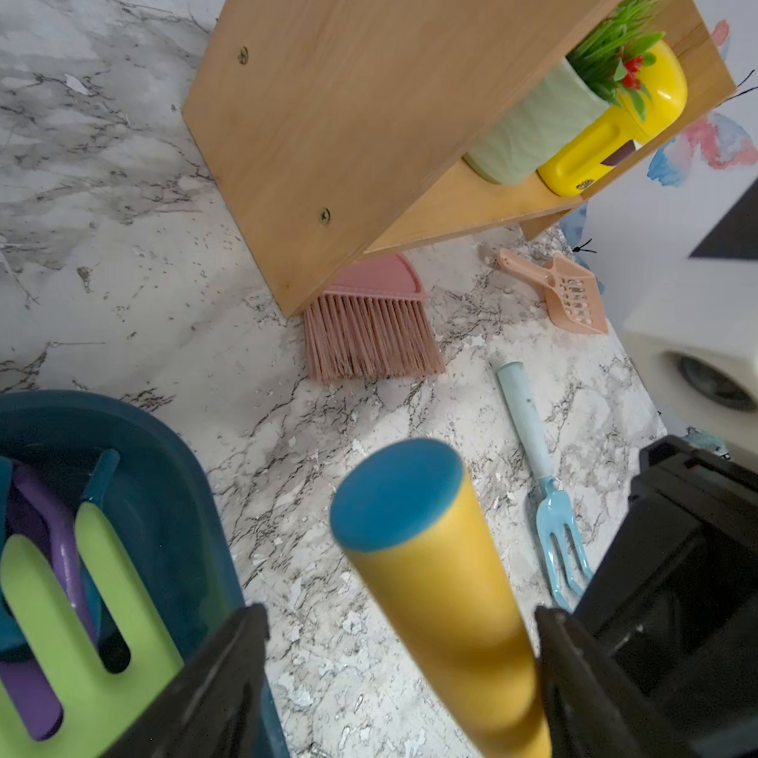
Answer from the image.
lateral correction for the pink brush (m; positive means right) ... -0.02
axial distance tip to the pink brush (m) ... 0.24
